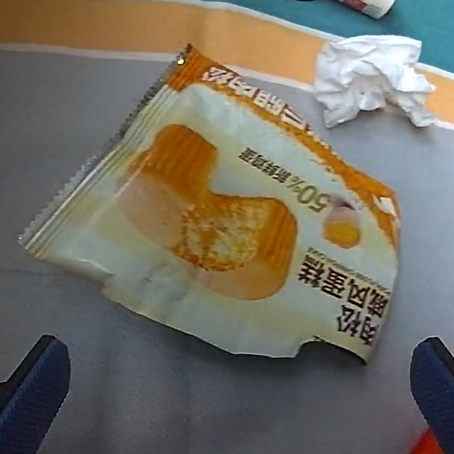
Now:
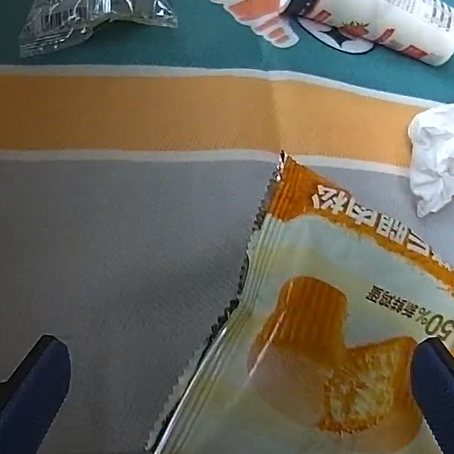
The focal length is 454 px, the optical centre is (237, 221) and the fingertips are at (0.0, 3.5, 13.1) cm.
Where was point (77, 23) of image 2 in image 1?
out of view
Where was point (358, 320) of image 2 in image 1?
[228, 173]
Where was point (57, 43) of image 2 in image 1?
out of view
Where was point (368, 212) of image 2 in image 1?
[248, 86]
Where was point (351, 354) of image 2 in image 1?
[216, 198]
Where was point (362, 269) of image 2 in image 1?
[238, 131]
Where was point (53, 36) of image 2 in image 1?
out of view
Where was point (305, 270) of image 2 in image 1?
[182, 121]
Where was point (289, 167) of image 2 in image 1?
[192, 56]
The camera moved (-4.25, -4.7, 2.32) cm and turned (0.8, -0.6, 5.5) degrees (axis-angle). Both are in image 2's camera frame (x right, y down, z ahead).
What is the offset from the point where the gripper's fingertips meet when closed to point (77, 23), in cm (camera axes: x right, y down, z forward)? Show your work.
Match in image 1: out of view, so can't triangulate
Depth by eye ≈ 19.6 cm
Right of the camera ≈ -7.8 cm
Down from the camera ≈ -9.6 cm
From the fingertips = (right, down, depth) - fingertips = (-7.8, -9.6, 19.6) - (0.0, 3.5, 13.1) = (-7.8, -13.1, 6.5) cm
Is that point where the fingertips would close? no
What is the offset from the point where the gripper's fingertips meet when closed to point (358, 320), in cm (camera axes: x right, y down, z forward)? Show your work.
Match in image 1: (228, 173)
Lens distortion: small
Without the rotation = (228, 173) rotated by (-0.8, 0.6, -5.5) degrees = (229, 180)
Shift in y = 180 - 320 = -140 px
Pixels from centre = 180 - 221 = -41 px
Depth = (focal length · move down - pixels from centre · move ahead) / shift = (454 · (-4.7) - (-41) · 2.32) / (-140) = (-2133.8 - (-95.12)) / (-140) = -2038.68 / (-140) = 14.6 cm
Right of the camera ≈ 4.0 cm
Down from the camera ≈ 3.3 cm
From the fingertips = (right, down, depth) - fingertips = (4.0, 3.3, 14.6) - (0.0, 3.5, 13.1) = (4.0, -0.2, 1.5) cm
Is that point where the fingertips would close? maybe
